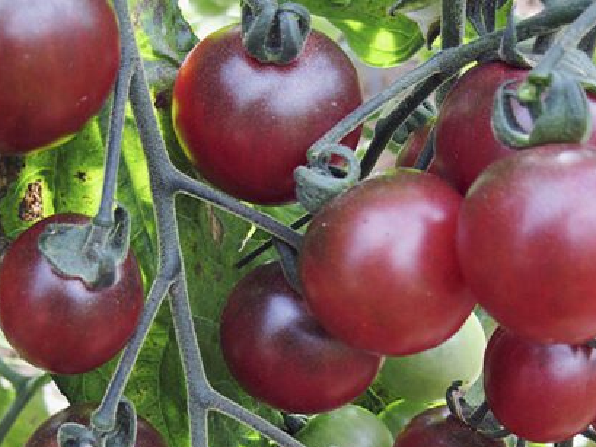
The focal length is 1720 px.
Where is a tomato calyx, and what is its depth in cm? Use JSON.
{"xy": [88, 249], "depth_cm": 30.5}
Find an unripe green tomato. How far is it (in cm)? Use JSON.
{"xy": [437, 366], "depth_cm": 43.8}
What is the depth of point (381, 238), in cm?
28.4
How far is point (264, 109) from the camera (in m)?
0.318
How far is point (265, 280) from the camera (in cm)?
33.8
